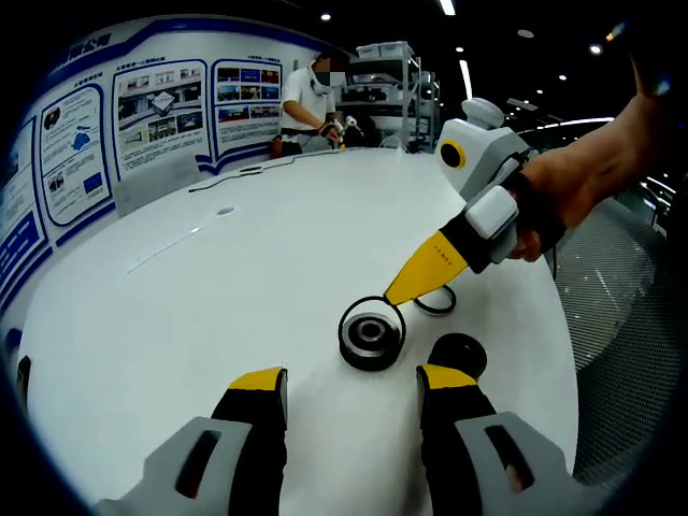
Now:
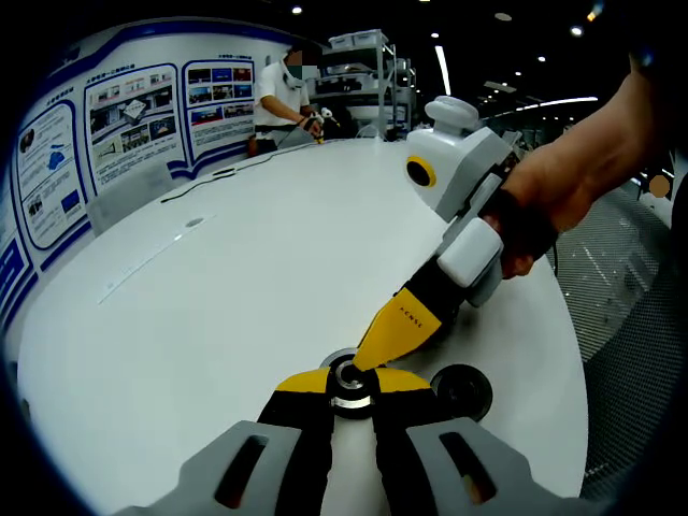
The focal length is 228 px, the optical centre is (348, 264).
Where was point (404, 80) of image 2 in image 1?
[428, 92]
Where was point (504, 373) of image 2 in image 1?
[502, 351]
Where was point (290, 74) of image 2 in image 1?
[317, 80]
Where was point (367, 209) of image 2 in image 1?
[387, 210]
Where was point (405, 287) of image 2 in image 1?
moved
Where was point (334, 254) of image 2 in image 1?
[357, 244]
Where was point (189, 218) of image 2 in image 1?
[215, 209]
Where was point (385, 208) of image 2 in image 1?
[404, 211]
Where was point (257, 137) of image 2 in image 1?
[283, 139]
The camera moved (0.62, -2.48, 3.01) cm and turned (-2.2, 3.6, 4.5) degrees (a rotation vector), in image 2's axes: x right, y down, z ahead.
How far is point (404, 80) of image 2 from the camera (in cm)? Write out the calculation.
Match in image 1: (428, 92)
Lens distortion: too large to triangulate
Estimated depth ≈ 262.9 cm
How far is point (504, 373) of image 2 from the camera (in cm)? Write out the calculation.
Match in image 1: (502, 351)
Lens distortion: too large to triangulate
Estimated depth ≈ 12.3 cm
